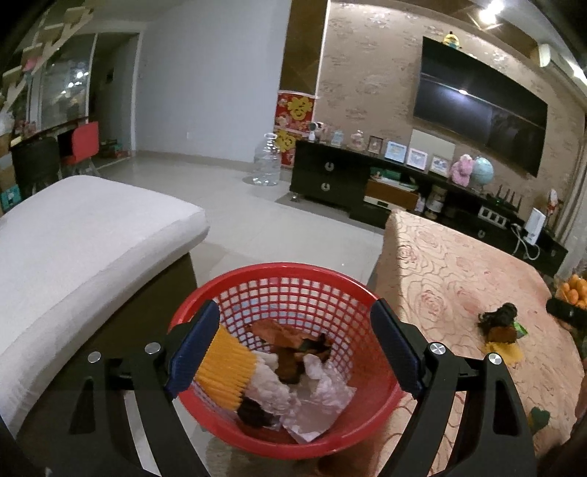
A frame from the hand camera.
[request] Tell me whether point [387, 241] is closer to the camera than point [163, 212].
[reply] No.
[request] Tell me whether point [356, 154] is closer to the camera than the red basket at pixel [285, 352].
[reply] No.
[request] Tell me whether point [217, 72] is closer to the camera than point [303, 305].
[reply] No.
